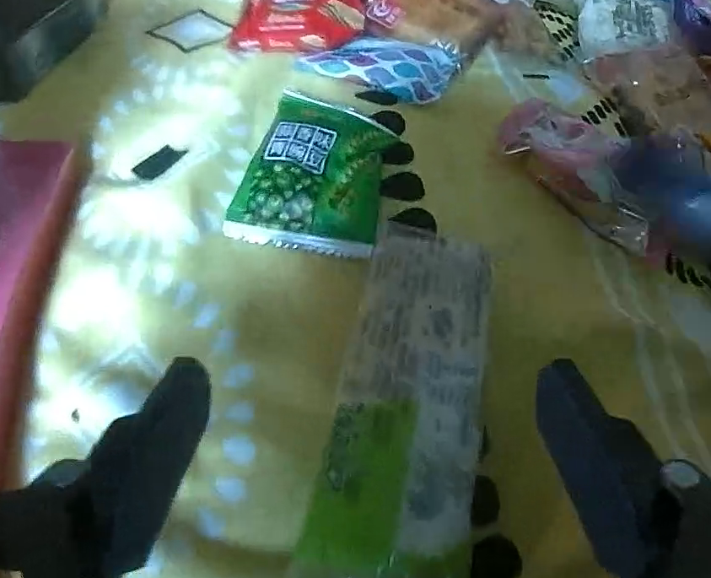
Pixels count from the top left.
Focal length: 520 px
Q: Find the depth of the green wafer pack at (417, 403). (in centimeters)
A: 12.0 centimeters
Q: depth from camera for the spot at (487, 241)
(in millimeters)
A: 169 millimeters
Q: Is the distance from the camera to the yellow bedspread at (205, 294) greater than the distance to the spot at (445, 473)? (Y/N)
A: Y
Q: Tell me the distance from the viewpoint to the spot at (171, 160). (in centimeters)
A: 17.7 centimeters
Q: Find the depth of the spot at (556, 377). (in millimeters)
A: 102 millimeters
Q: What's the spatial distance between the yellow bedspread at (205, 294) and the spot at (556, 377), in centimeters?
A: 10.0 centimeters
